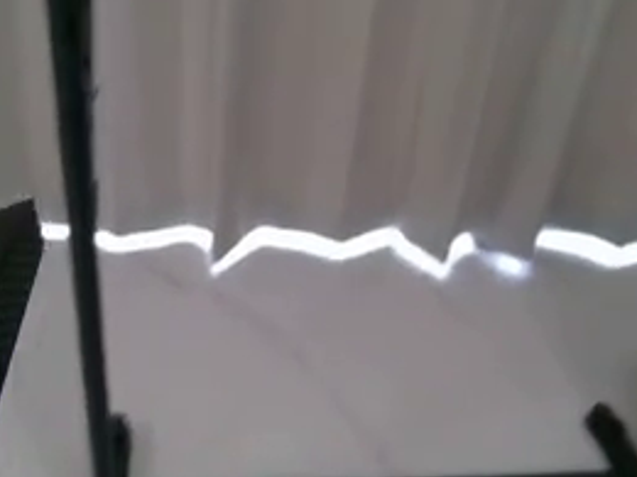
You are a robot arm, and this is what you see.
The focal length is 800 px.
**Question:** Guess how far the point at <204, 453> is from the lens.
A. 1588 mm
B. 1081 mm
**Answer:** B.

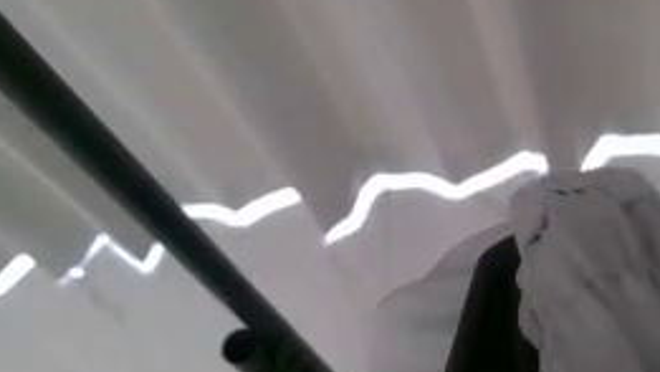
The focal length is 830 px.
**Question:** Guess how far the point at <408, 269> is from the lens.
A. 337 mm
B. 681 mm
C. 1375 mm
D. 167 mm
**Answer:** C.

